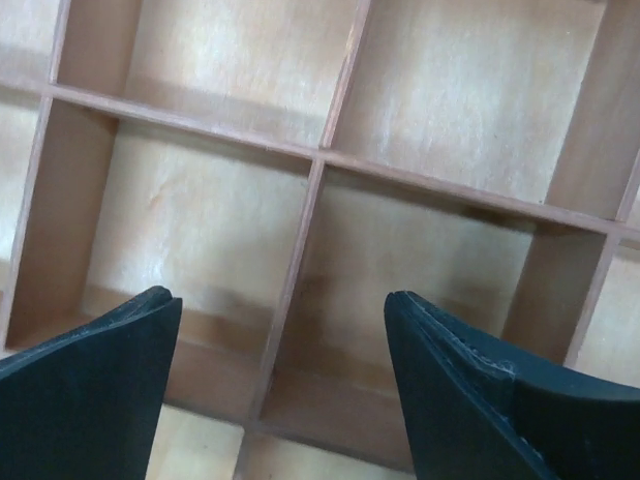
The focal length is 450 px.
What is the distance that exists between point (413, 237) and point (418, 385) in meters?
0.075

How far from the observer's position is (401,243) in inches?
6.96

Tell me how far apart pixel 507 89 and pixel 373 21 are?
0.056m

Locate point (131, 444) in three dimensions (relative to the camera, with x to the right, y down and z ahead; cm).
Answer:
(-4.4, 4.8, 10.1)

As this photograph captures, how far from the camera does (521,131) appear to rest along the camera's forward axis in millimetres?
173

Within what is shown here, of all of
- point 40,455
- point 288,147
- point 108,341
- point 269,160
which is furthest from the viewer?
point 269,160

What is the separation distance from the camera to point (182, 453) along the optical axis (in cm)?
18.5

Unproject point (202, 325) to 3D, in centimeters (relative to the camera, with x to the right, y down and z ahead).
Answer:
(-4.8, 3.5, 18.1)

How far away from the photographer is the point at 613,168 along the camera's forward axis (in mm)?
137

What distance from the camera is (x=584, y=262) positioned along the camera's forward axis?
137mm

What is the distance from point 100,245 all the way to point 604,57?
199 mm

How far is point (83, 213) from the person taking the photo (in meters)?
0.162

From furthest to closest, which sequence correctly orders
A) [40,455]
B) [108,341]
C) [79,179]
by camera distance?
[79,179] → [108,341] → [40,455]

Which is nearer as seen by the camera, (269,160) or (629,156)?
(629,156)

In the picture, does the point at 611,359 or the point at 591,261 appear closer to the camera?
the point at 591,261

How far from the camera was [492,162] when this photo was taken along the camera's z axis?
17.4cm

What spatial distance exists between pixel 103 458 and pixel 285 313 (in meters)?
0.061

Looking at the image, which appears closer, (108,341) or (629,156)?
(108,341)

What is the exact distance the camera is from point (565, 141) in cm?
17.2

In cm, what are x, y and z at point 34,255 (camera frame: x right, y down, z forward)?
(-9.2, 0.5, 13.8)

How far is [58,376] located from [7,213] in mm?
136

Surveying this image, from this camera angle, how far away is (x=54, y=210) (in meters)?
0.142

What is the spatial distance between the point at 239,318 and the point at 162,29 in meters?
0.117
